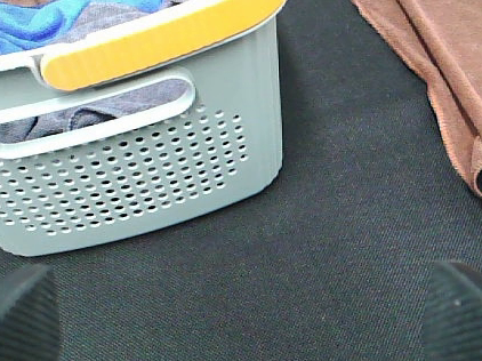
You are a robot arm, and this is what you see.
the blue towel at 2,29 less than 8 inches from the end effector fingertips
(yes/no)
No

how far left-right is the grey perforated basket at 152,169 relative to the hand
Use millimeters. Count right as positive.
-54

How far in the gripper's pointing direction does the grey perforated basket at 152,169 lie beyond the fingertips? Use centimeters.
24.4

